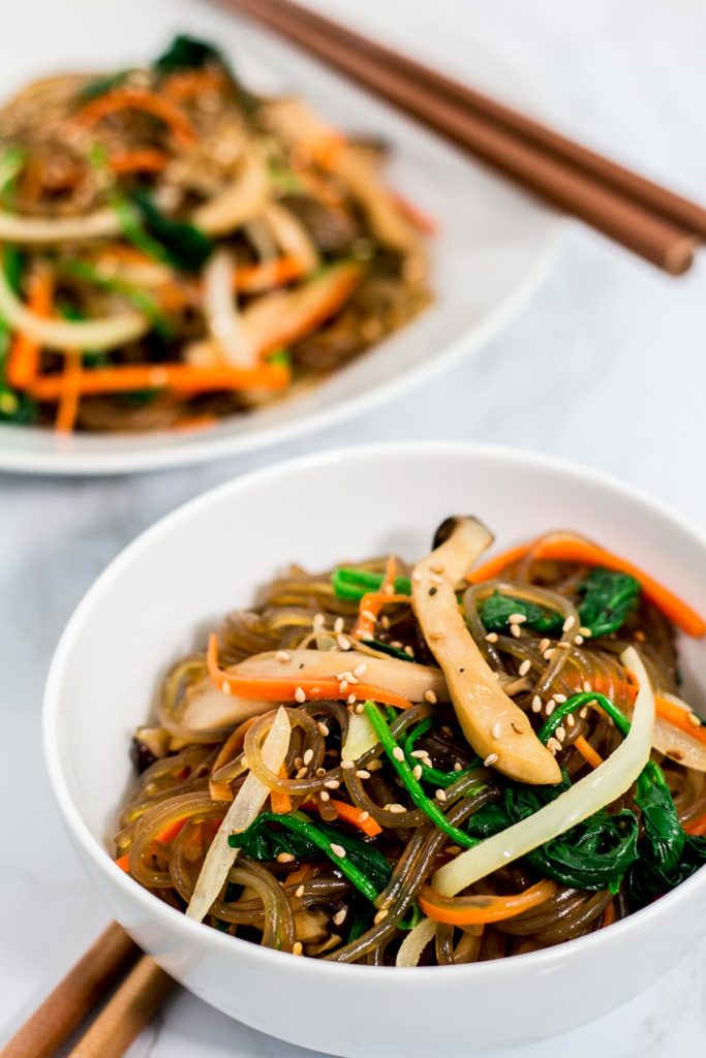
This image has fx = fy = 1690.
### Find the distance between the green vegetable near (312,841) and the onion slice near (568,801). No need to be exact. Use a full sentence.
The straight-line distance between the green vegetable near (312,841) and the onion slice near (568,801) is 5cm.

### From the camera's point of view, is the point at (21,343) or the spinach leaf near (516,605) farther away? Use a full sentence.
Depth comparison of the spinach leaf near (516,605) and the point at (21,343): the farther is the point at (21,343).

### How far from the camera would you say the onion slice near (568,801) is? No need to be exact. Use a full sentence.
The onion slice near (568,801) lies at roughly 32cm from the camera.

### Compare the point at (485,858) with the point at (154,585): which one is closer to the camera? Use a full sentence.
Between the point at (154,585) and the point at (485,858), the nearer to the camera turns out to be the point at (485,858).

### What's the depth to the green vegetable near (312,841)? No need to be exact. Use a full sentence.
Relative to the camera, the green vegetable near (312,841) sits at a depth of 33cm.

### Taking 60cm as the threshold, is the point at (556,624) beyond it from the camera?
nope

